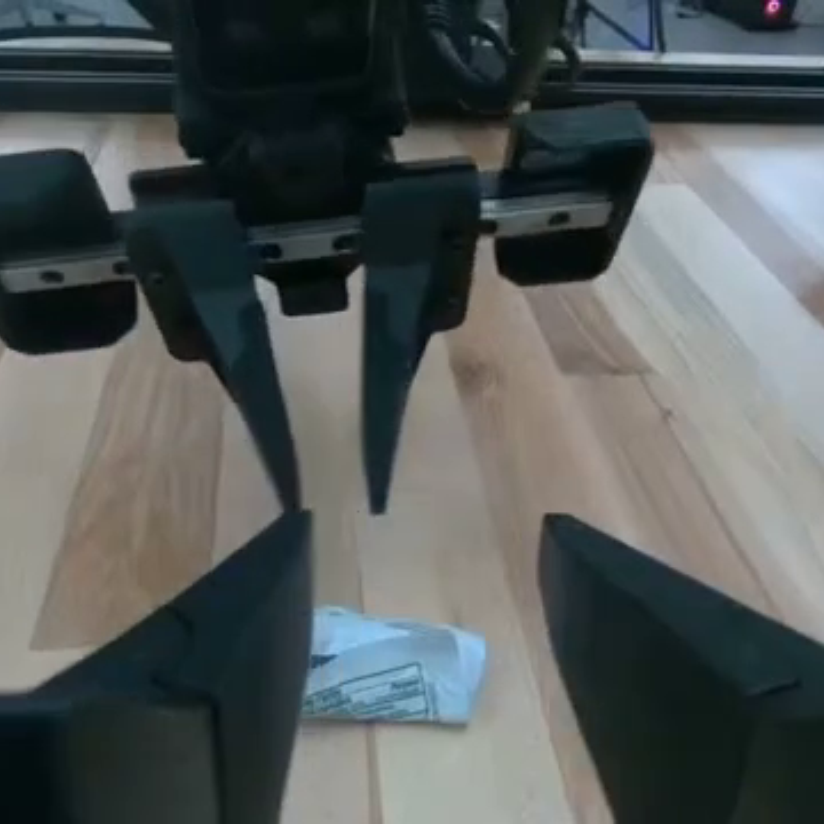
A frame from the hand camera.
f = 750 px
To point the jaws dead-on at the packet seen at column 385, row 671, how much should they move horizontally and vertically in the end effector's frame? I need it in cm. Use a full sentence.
Aligning the claw with the packet seen at column 385, row 671 in the gripper's own frame takes 0.4 centimetres left and 7.4 centimetres down.
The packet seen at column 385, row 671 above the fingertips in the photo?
No.
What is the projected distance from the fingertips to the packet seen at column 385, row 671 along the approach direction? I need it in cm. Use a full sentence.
Only counting the approach direction, the packet seen at column 385, row 671 is forward of the fingertip plane by 6.0 centimetres.
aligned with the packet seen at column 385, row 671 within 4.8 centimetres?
no
